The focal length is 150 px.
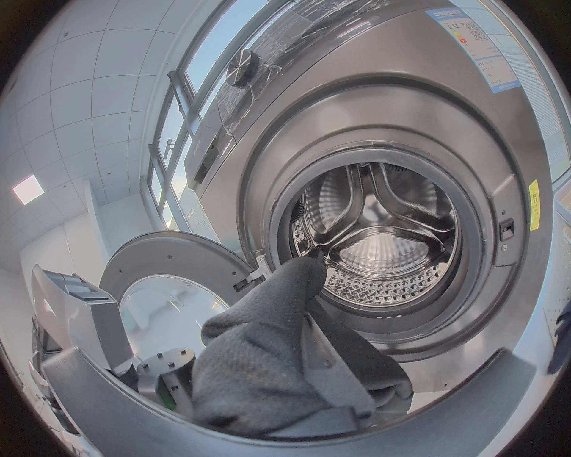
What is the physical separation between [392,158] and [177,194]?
9.904 feet

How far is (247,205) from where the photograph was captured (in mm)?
276

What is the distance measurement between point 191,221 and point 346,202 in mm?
2471

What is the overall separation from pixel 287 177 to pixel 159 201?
13.109 feet

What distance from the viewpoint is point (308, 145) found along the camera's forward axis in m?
0.177

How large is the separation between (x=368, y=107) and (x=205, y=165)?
302mm

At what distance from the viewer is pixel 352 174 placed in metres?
0.419

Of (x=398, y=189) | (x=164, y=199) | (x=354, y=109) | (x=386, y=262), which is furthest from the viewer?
(x=164, y=199)

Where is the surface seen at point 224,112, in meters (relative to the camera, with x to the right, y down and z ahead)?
(-0.099, -0.185, 0.202)

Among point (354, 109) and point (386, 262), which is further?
point (386, 262)

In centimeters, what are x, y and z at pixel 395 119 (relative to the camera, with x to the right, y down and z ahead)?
(10.8, -10.7, 11.4)

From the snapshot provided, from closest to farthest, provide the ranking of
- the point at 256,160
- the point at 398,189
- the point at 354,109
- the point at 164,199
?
the point at 354,109
the point at 256,160
the point at 398,189
the point at 164,199

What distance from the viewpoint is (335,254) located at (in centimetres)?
56.4

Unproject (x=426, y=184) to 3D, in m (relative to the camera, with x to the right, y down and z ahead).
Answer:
(0.382, -0.116, 0.322)

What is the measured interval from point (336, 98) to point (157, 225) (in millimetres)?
4466

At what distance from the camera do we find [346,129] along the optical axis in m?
0.146

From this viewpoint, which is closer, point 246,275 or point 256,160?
point 256,160

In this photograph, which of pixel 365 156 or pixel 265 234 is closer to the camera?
pixel 365 156

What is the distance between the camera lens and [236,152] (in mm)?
230

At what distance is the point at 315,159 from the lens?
0.174 meters

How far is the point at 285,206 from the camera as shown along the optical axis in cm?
22.5

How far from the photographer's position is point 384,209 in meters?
0.396

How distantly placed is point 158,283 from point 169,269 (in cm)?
4.3
